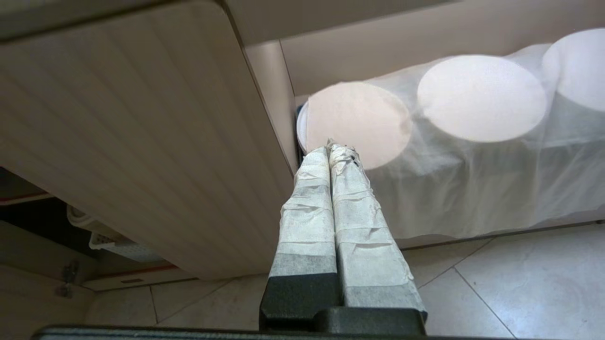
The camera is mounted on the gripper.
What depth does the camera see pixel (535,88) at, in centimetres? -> ~60.0 cm
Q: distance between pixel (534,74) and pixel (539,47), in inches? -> ~4.1 in
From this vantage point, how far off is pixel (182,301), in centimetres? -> ~99.5 cm
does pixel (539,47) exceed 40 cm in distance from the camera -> Yep
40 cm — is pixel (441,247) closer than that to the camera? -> Nope
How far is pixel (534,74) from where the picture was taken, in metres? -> ~0.621 m
